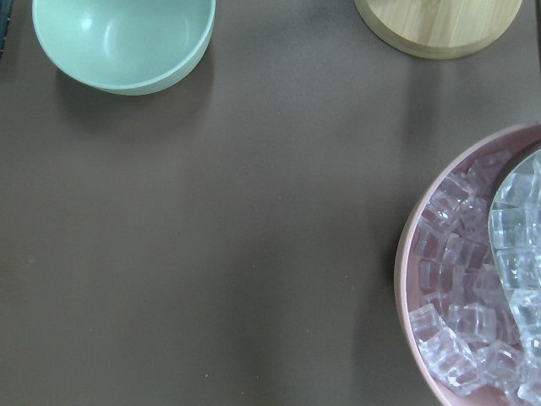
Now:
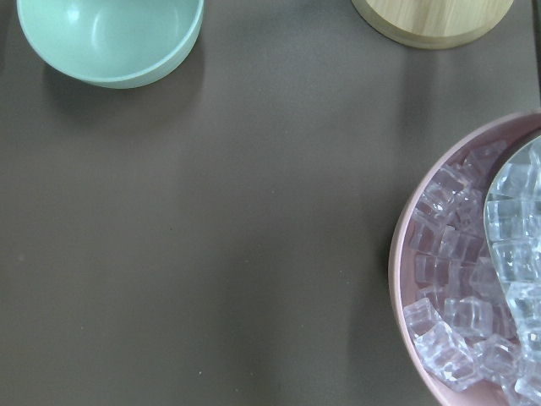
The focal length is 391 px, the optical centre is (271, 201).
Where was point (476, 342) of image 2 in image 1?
[479, 347]
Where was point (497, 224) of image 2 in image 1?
[501, 232]
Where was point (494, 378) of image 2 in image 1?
[497, 384]
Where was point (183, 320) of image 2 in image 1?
[190, 323]
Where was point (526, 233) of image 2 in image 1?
[529, 241]
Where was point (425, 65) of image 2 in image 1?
[430, 75]
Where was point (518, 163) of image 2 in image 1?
[522, 173]
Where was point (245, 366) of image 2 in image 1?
[251, 370]
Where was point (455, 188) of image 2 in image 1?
[460, 196]
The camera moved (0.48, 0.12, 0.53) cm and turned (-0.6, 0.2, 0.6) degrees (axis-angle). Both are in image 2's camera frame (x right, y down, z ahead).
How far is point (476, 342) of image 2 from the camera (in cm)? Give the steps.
Match in image 1: (479, 347)
Lens distortion: small
Without the rotation = (479, 347) rotated by (0.6, -0.2, -0.6) degrees = (478, 340)
Shift in x = 478 - 476 = 2 px, too small to triangulate
Depth ≈ 25.6 cm
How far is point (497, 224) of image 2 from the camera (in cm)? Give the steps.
Match in image 1: (501, 232)
Lens distortion: small
Without the rotation = (501, 232) rotated by (0.6, -0.2, -0.6) degrees = (499, 225)
Shift in x = 499 - 497 = 2 px, too small to triangulate
Depth ≈ 22.9 cm
